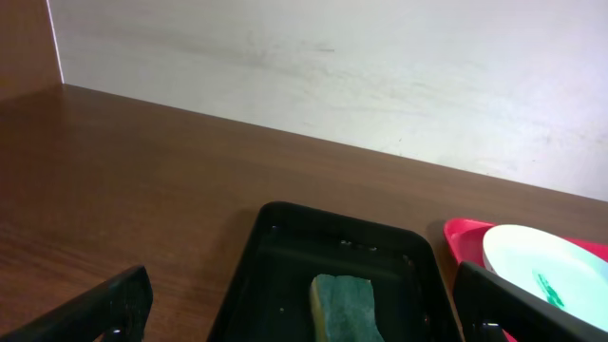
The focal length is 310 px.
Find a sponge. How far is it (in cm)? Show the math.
Position in the image: (340, 294)
Edges: (312, 308), (373, 308)
Size in the image = 373 - 312 = 61 px
Actual size: about 5.3 cm
Depth = focal length * actual size / size in the image = 310 * 5.3 / 61 = 26.9 cm
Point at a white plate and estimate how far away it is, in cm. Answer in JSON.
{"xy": [560, 272], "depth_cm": 38.9}
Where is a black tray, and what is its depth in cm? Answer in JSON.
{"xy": [307, 242], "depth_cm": 35.5}
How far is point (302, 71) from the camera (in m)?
0.578
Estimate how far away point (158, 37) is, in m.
0.577
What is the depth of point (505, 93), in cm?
55.4
